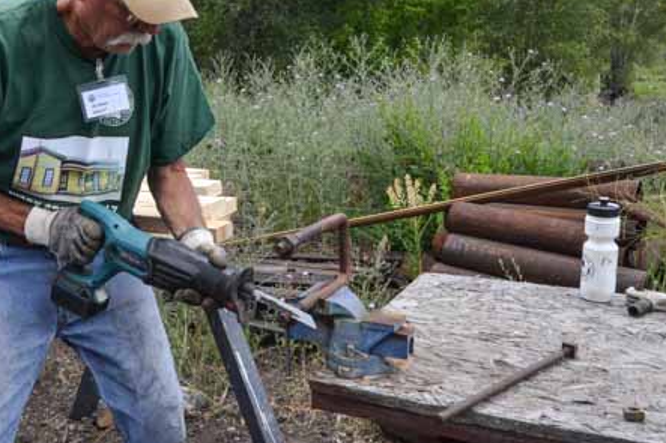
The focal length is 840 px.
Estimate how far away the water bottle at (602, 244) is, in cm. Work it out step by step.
Opposite edges: (605, 197), (596, 302)
Real size ~ 30.5 cm
Size in the image = sqrt((605 - 596)**2 + (302 - 197)**2) = 105 px
Distance = focal length * real size / size in the image = 840 * 30.5 / 105 = 244.0 cm
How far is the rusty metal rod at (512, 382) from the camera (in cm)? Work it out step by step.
Opposite edges: (438, 417), (577, 345)
Real size ~ 34.4 cm
Size in the image = sqrt((577 - 438)**2 + (417 - 345)**2) = 157 px
Distance = focal length * real size / size in the image = 840 * 34.4 / 157 = 184.1 cm
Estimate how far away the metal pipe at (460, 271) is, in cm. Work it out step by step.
Opposite edges: (427, 267), (489, 276)
Real size ~ 29.3 cm
Size in the image = sqrt((489 - 427)**2 + (276 - 267)**2) = 63 px
Distance = focal length * real size / size in the image = 840 * 29.3 / 63 = 390.7 cm
